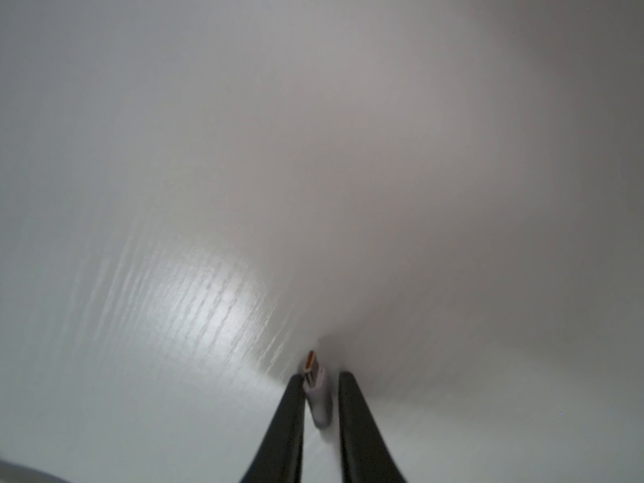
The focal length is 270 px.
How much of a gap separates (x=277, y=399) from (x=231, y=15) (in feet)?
0.37

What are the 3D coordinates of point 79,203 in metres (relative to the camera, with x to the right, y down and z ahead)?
(-0.072, -0.011, 0.080)

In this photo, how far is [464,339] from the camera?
0.09 m

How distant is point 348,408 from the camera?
0.08m

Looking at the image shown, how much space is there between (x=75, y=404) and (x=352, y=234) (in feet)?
0.37

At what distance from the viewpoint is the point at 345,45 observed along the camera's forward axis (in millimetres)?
72

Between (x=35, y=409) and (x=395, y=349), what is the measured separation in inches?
5.10

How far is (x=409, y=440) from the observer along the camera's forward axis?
105 millimetres

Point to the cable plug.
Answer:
[320, 397]

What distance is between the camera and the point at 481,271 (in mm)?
88

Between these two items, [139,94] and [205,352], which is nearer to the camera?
[139,94]

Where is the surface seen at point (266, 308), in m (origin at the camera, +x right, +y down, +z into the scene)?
(-0.018, 0.021, 0.091)

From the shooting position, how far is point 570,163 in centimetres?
8.0

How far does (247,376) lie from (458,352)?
75 mm

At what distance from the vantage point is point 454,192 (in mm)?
82

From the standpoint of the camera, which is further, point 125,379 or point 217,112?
point 125,379

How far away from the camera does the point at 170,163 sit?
7.8 cm
